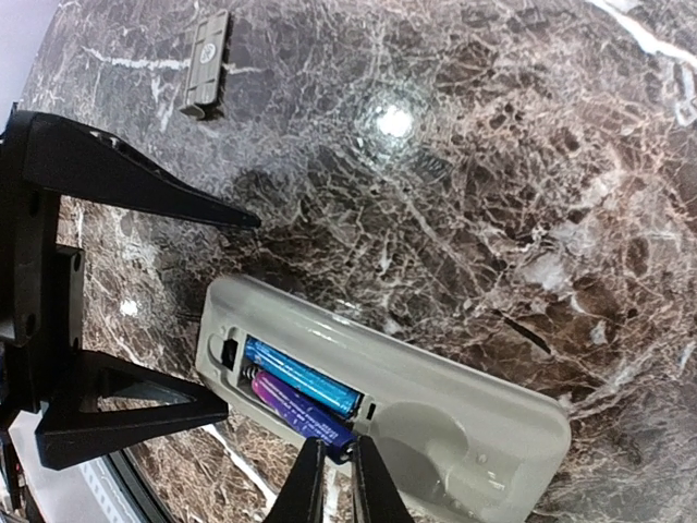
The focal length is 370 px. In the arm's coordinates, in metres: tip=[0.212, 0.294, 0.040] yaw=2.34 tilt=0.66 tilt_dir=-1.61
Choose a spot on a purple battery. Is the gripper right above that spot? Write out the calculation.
Purple battery: pixel (310, 422)
Where the gripper would land: (346, 445)
Error right in the picture ≈ -0.013 m
Error up in the picture ≈ 0.004 m
Picture right, in the arm's axes = (cos(yaw), sin(yaw)) = (cos(2.34), sin(2.34)) = (-0.696, 0.718)
Picture up, in the arm's axes = (-sin(yaw), cos(yaw)) = (-0.718, -0.696)
Move = error right × picture right + error up × picture up = -0.013 × (-0.696, 0.718) + 0.004 × (-0.718, -0.696) = (0.006, -0.012) m
Target = tip + move = (0.212, 0.294) + (0.006, -0.012) = (0.218, 0.282) m
Length of the move = √(0.006² + (-0.012)²) = 0.013 m
Lined up (within 0.02 m)? 0.013 < 0.02, so yes
